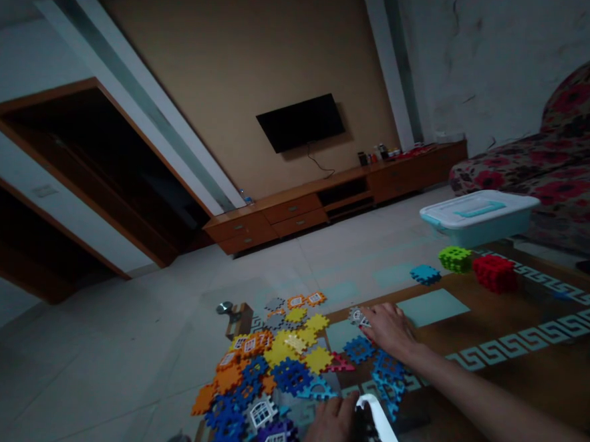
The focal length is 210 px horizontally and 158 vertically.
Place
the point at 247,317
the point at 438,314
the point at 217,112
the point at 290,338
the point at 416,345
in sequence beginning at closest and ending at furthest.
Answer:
the point at 416,345
the point at 438,314
the point at 290,338
the point at 247,317
the point at 217,112

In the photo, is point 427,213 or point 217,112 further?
point 217,112

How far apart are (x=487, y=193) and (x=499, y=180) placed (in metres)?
0.435

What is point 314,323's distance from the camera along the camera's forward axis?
0.513 metres

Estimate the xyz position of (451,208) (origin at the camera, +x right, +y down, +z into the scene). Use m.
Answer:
(0.487, -0.053, 0.617)

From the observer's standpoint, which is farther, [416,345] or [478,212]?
[478,212]

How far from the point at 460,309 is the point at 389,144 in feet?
7.843

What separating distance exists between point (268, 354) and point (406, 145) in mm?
2603

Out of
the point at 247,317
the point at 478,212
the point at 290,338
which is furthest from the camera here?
the point at 247,317

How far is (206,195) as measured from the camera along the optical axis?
2.142 metres

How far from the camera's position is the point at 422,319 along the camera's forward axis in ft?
1.389

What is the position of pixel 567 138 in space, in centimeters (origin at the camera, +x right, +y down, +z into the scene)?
(145.5, -59.1, 100.5)

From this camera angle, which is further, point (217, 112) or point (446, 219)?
point (217, 112)

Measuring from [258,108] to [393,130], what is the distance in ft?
4.547

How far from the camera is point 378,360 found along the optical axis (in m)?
0.379

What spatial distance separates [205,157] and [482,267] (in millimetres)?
2100

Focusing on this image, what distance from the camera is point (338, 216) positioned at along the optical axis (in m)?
2.157

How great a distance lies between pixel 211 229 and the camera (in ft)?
6.204

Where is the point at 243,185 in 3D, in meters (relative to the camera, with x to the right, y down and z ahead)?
(-0.520, -0.483, 2.205)

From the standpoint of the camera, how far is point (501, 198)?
22.56 inches

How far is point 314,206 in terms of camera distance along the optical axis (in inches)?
77.13

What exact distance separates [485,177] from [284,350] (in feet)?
4.082

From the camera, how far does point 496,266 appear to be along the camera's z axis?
0.395m
